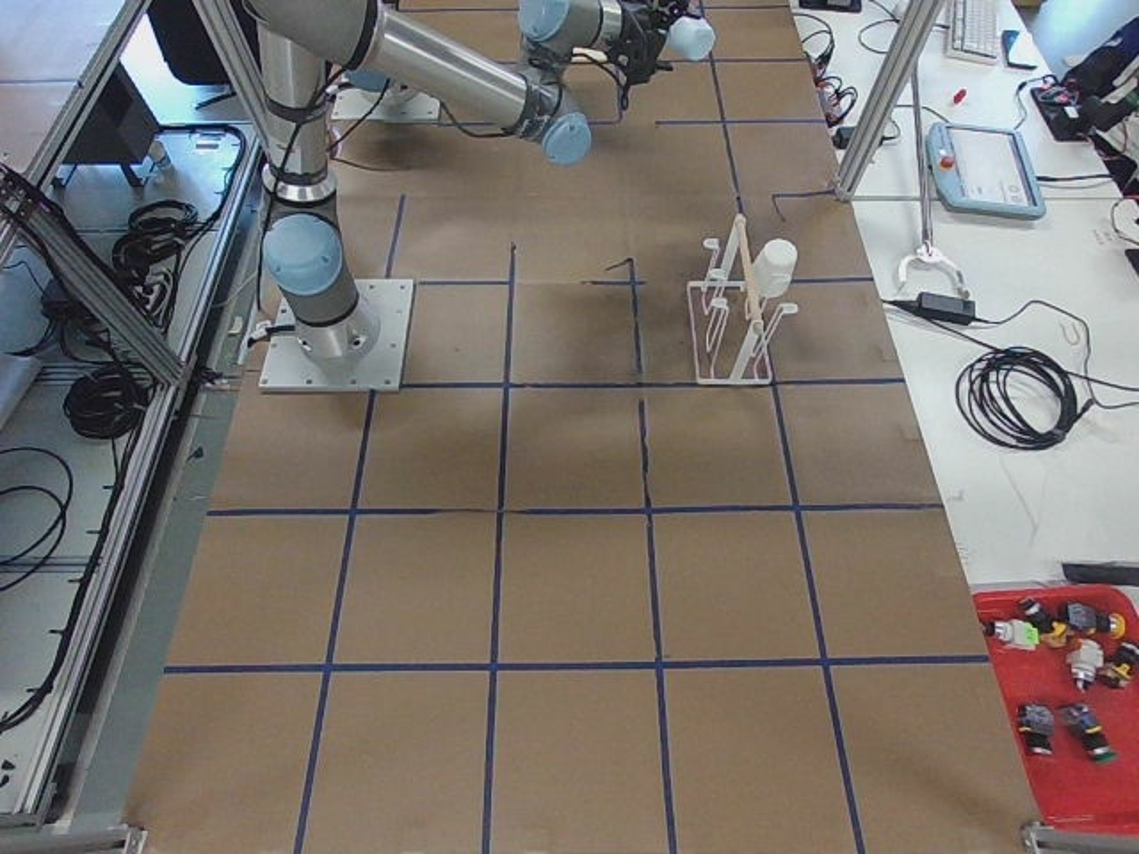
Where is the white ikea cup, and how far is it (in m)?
(775, 267), 1.120 m
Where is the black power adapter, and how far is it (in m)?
(938, 306), 1.334 m
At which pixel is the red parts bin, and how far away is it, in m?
(1070, 789), 0.921 m
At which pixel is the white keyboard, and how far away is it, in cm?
(977, 38), 176.6 cm
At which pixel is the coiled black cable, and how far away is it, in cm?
(1018, 397), 124.2 cm
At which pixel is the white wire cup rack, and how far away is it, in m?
(732, 328), 1.237 m
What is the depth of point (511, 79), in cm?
90.1
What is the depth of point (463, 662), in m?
0.95
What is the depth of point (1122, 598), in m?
1.03
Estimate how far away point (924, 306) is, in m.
1.33
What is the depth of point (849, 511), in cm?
105.5
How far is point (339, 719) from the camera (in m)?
0.91
